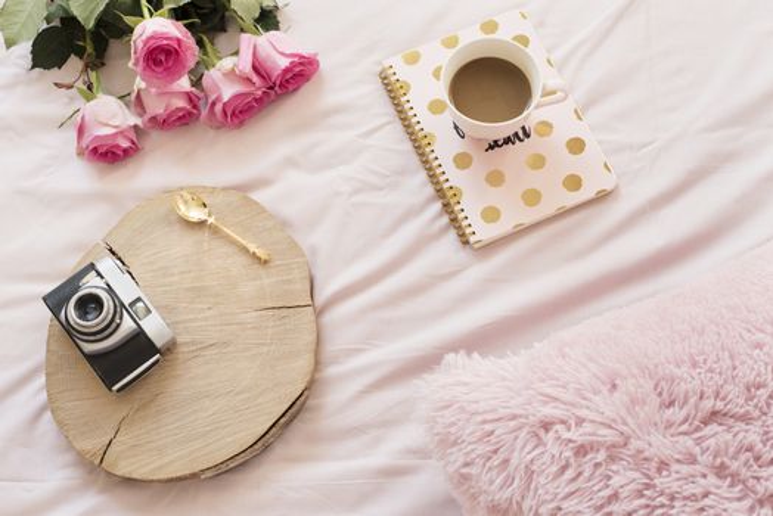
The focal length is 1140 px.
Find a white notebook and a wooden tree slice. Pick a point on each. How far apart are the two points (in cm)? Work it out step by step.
White notebook: pixel (502, 164), depth ≈ 115.0 cm
Wooden tree slice: pixel (211, 347), depth ≈ 109.3 cm
Difference across the image ≈ 33.6 cm
Depth difference = 115.0 − 109.3 = 5.7 cm
Total distance = √(difference across the image² + depth difference²) = √(33.6² + 5.7²) = 34.1 cm
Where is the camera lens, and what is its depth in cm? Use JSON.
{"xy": [93, 313], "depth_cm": 104.2}
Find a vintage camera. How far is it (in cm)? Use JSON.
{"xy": [111, 322], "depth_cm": 103.7}
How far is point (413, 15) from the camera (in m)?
1.211
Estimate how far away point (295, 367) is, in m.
1.088
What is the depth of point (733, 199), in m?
1.137
